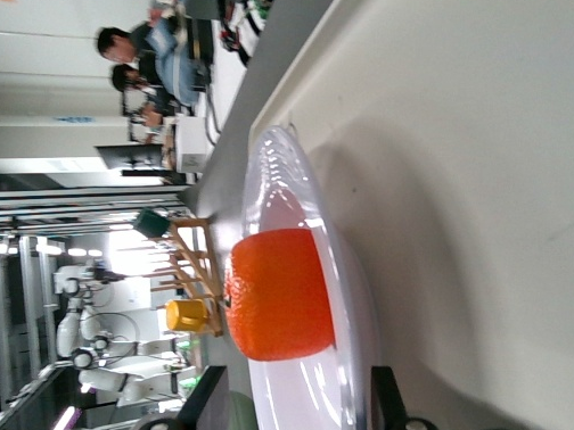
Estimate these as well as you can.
Q: Is the plate at (310, 397) positioned nearer to the camera than the yellow cup, or farther away from it? Choose closer or farther.
(1) farther
(2) closer
A: (2)
Q: Given the plate at (310, 397), is the yellow cup left or right of it in the image?
(1) right
(2) left
A: (2)
Q: Is the width of the yellow cup smaller than 17cm?
(1) Yes
(2) No
A: (1)
